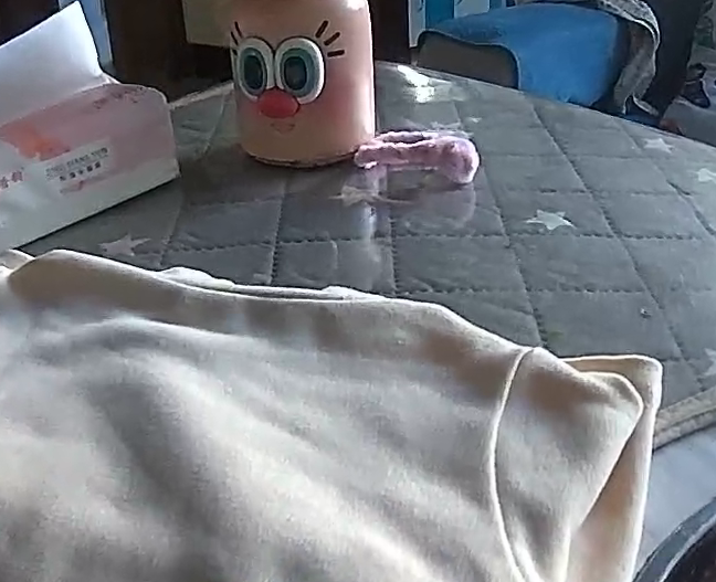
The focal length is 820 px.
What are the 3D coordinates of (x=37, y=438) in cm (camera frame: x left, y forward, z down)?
(9.7, 23.2, 4.3)

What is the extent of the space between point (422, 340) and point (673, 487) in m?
0.10

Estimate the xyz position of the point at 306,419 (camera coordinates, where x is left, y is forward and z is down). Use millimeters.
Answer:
(15, 240, 38)

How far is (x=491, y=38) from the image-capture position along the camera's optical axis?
1.37 m

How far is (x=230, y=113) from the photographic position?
56.9 centimetres

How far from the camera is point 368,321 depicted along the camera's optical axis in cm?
27.8

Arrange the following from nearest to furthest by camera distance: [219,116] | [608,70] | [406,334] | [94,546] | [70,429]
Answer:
1. [94,546]
2. [70,429]
3. [406,334]
4. [219,116]
5. [608,70]

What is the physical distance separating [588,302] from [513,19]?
125.3 cm

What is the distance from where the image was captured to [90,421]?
240mm

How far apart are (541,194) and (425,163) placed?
0.06m

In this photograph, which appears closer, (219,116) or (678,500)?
(678,500)

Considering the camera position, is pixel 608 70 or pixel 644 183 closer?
pixel 644 183

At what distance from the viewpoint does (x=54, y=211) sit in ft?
1.35

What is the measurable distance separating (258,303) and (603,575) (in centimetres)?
15.0

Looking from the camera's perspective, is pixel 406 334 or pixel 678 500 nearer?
pixel 678 500

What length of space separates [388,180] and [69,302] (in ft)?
0.68

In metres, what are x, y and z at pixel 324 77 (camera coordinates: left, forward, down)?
(0.018, 0.445, -0.119)

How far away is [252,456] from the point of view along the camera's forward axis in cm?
22.0

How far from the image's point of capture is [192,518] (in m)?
0.20

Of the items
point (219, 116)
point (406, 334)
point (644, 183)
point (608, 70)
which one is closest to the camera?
point (406, 334)

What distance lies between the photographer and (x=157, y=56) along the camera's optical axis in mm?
3124

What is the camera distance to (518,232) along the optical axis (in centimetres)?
39.6

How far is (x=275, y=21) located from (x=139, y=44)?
275.6 centimetres
